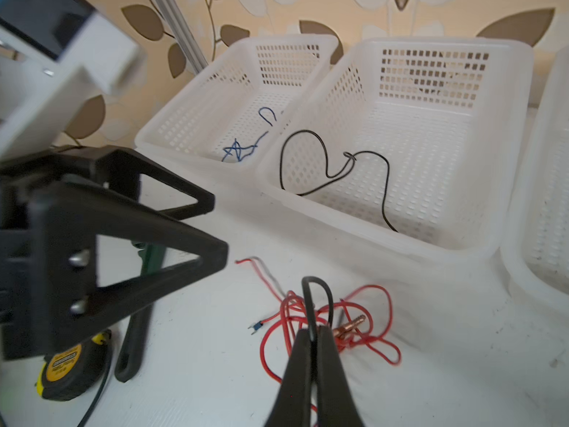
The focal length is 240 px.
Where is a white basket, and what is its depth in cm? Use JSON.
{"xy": [426, 101], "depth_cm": 44.1}
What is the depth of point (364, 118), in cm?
46.9
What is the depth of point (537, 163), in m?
0.232
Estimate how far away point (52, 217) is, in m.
0.090
